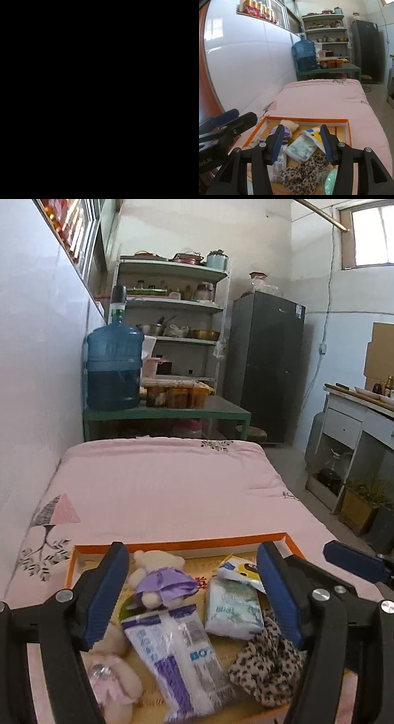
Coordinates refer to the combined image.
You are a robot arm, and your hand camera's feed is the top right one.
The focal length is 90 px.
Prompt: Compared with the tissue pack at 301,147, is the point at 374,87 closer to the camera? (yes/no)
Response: No.

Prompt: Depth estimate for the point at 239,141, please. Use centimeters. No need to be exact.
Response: The depth is 29 cm.

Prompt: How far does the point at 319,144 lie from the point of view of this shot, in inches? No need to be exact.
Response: About 7 in.

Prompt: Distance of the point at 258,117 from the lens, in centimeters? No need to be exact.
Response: Roughly 41 cm from the viewpoint.

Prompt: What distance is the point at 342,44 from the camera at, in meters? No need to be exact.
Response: It's 1.82 m away.

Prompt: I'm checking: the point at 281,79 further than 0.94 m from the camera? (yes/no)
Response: No.

